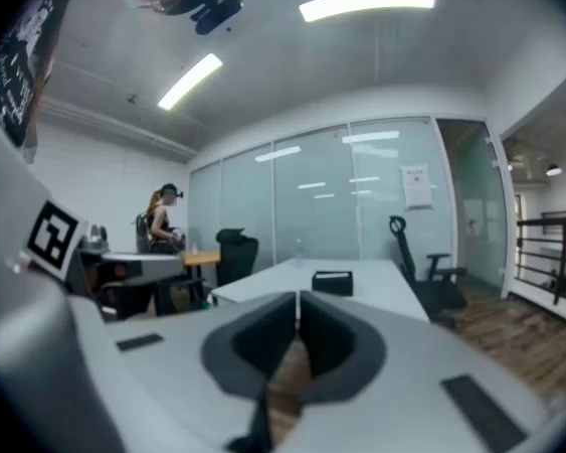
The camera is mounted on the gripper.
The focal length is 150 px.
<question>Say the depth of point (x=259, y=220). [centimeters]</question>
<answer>about 217.6 cm</answer>
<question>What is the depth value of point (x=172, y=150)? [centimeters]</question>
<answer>about 280.3 cm</answer>
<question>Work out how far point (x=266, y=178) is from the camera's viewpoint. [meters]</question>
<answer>about 2.131 m</answer>
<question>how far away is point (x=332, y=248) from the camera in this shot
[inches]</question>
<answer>about 66.6 in</answer>
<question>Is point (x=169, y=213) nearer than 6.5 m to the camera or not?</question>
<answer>yes</answer>
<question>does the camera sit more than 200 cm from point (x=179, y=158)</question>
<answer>yes</answer>
